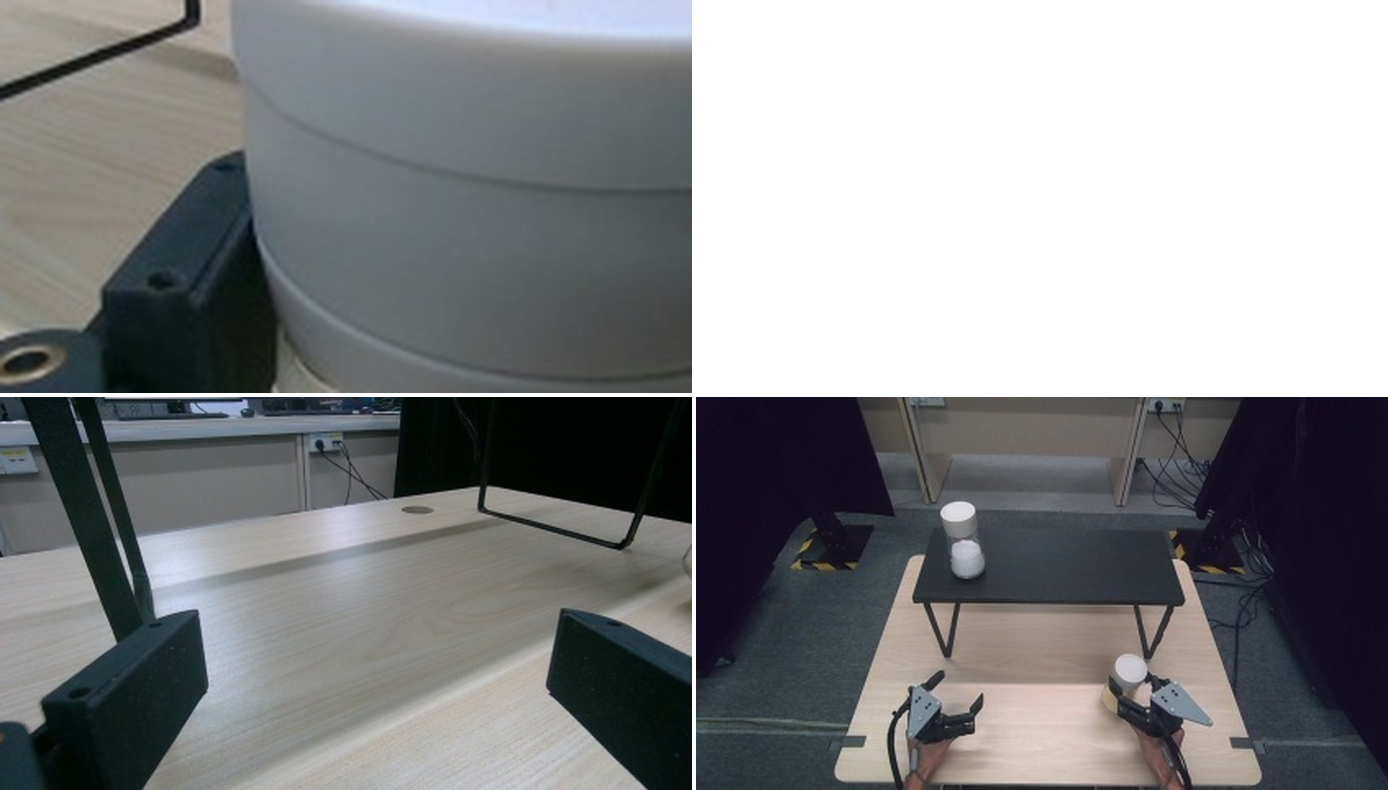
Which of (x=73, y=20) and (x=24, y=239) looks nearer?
(x=24, y=239)

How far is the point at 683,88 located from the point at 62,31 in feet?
1.771

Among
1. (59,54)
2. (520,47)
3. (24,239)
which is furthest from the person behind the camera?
(59,54)

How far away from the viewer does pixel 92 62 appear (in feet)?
1.621

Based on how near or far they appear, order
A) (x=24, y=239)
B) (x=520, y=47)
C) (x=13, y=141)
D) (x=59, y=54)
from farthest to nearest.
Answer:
(x=59, y=54), (x=13, y=141), (x=24, y=239), (x=520, y=47)

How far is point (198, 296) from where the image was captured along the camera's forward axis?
7.1cm

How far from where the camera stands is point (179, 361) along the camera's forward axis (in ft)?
0.239

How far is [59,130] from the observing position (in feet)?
1.365

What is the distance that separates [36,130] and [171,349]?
37.2 cm

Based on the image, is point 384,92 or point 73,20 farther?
point 73,20

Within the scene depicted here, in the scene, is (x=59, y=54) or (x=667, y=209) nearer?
(x=667, y=209)

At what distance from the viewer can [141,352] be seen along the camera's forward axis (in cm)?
7.3

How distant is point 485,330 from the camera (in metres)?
0.055

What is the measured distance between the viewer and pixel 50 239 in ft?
1.093

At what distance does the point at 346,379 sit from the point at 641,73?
0.034 m

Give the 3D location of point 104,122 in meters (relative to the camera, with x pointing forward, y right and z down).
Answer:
(0.423, -0.118, -0.037)

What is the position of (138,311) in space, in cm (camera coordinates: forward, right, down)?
(7.1, -1.7, 0.9)

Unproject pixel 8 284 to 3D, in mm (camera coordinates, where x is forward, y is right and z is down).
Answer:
(308, -117, 31)

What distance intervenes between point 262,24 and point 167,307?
26 millimetres

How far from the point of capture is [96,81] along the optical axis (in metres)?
0.468

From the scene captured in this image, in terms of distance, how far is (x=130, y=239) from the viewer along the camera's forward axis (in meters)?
0.330

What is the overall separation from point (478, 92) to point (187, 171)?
340 mm
